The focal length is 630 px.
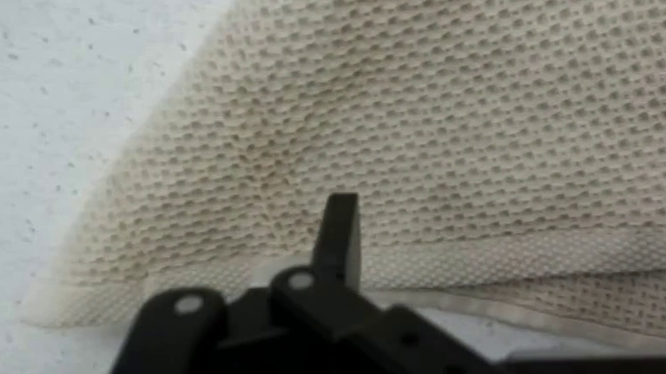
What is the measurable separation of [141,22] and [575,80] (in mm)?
156

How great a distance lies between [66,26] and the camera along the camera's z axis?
247 mm

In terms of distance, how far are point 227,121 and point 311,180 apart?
0.04 metres

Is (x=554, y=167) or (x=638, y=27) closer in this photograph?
(x=638, y=27)

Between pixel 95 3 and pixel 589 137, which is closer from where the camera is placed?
pixel 589 137

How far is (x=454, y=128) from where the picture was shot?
0.21 metres

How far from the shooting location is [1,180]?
0.28m

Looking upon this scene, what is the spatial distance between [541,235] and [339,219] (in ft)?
0.33

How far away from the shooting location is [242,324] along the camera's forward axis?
4.53 inches

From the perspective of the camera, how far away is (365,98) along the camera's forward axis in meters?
0.21

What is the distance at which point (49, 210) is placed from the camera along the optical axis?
0.911ft

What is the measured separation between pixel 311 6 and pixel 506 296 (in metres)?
0.13

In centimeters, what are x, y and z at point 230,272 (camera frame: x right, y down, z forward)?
(-3.7, 3.1, 24.3)

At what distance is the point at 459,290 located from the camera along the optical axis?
0.24 m

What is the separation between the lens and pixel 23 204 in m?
0.28

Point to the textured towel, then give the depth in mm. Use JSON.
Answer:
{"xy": [544, 54], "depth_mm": 195}

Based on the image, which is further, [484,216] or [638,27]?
[484,216]

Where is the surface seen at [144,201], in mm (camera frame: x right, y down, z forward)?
(-65, 5, 231)
